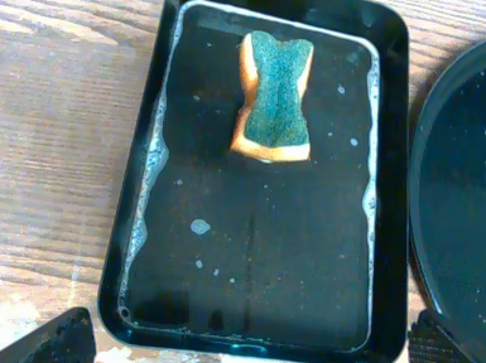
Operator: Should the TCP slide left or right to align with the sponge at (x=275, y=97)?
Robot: Right
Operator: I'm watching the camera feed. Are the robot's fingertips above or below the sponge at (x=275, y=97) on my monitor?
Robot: Below
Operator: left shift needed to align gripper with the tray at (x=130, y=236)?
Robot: Yes
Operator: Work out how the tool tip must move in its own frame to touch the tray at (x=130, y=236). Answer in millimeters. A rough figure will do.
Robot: Left 80 millimetres / down 75 millimetres / forward 155 millimetres
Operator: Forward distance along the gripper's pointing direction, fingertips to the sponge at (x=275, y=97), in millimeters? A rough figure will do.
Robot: 216 millimetres
